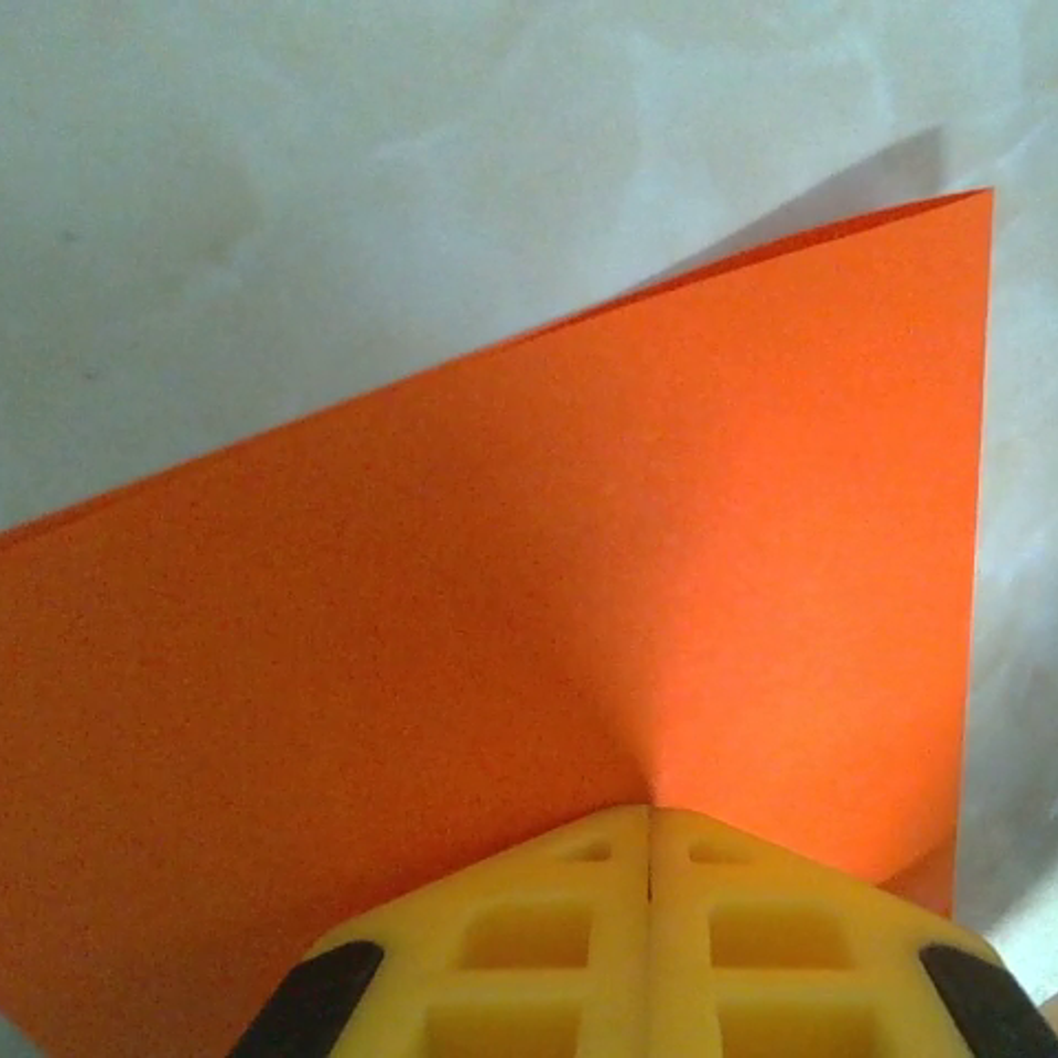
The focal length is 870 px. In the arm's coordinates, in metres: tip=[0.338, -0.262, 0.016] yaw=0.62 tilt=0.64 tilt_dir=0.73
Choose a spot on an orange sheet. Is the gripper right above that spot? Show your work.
Orange sheet: at (640, 552)
Going straight down, the gripper lands at: (643, 846)
Offset right in the picture ≈ -0.002 m
Offset up in the picture ≈ 0.036 m
Picture right, in the arm's axes = (cos(yaw), sin(yaw)) = (cos(0.62), sin(0.62)) = (0.814, 0.581)
Picture up, in the arm's axes = (-sin(yaw), cos(yaw)) = (-0.581, 0.814)
Move = offset right * picture right + offset up * picture up = -0.002 * (0.814, 0.581) + 0.036 * (-0.581, 0.814) = (-0.023, 0.028) m
New position = tip + move = (0.338, -0.262) + (-0.023, 0.028) = (0.315, -0.234) m
Length of the move = sqrt((-0.023)^2 + 0.028^2) = 0.036 m
Lined up (within 0.02 m)? 0.036 >= 0.02, so no
